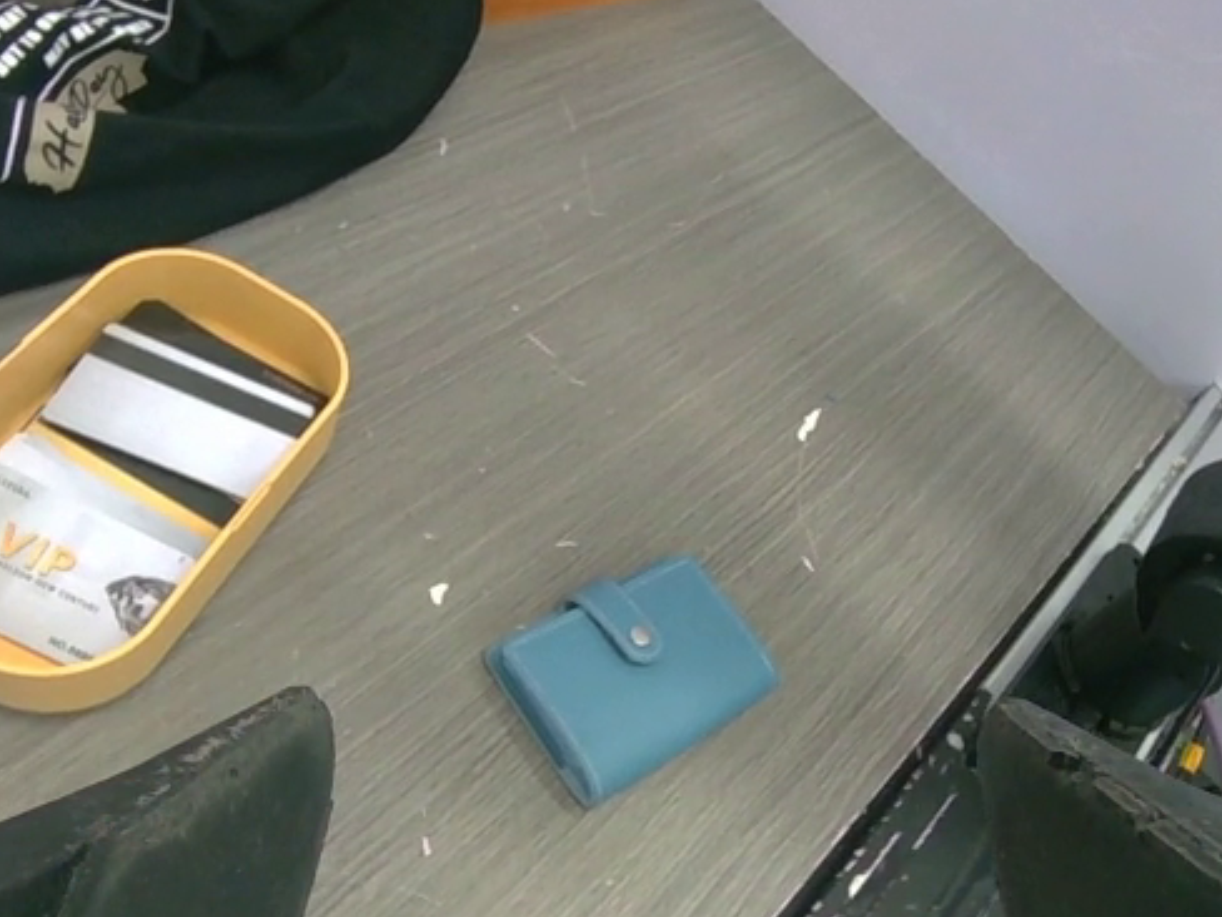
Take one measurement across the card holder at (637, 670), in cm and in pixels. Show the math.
True size ≈ 7.8 cm
Edge pixels: (582, 589), (685, 748)
Apparent size = √((685 - 582)² + (748 - 589)²) = 189 px
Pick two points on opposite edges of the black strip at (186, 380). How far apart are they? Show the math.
True size ≈ 8.5 cm
Edge pixels: (94, 343), (303, 427)
Apparent size = √((303 - 94)² + (427 - 343)²) = 225 px
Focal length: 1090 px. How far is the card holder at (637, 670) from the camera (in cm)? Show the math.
Distance from the camera = focal length · true size / apparent size = 1090 · 7.8 / 189 = 45.0 cm
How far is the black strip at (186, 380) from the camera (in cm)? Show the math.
Distance from the camera = focal length · true size / apparent size = 1090 · 8.5 / 225 = 41.2 cm
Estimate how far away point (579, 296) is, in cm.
56.0
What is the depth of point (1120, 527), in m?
0.640
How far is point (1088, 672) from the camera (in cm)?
53.5
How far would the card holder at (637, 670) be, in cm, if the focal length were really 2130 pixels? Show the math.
Distance from the camera = focal length · true size / apparent size = 2130 · 7.8 / 189 = 87.9 cm
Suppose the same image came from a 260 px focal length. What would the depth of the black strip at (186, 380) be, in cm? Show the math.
Distance from the camera = focal length · true size / apparent size = 260 · 8.5 / 225 = 9.8 cm
